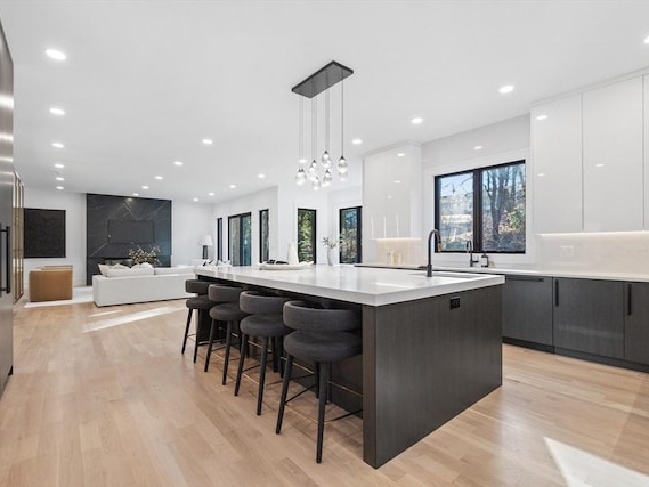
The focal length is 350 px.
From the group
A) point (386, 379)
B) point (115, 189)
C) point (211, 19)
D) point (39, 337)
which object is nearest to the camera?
point (386, 379)

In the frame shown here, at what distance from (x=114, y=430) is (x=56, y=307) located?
6.10 m

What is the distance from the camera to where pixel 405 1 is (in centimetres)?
238

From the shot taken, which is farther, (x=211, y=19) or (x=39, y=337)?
(x=39, y=337)

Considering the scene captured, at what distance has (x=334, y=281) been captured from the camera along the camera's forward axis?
2.54m

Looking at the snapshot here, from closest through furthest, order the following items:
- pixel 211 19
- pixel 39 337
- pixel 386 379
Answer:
pixel 386 379 → pixel 211 19 → pixel 39 337

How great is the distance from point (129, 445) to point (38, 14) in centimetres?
304

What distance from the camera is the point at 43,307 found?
6.96 meters

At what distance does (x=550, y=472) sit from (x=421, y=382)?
29.7 inches

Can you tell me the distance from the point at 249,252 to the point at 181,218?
10.5 ft

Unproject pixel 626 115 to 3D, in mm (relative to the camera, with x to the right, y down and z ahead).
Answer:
(3000, -1266, 3381)

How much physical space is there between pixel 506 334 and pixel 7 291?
4832 mm

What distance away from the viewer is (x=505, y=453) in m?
1.96

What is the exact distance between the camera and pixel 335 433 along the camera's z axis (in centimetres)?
219

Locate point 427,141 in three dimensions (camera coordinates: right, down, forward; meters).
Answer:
(1.64, -1.62, 5.50)

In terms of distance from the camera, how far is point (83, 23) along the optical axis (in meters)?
2.66

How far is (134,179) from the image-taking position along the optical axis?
8.78 metres

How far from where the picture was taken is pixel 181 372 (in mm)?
3338

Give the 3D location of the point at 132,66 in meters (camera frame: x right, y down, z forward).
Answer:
(-1.78, -1.65, 3.29)

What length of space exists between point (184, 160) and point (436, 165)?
4.73 m

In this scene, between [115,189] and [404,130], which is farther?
[115,189]

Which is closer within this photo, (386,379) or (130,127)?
(386,379)

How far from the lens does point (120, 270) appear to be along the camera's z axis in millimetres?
7062
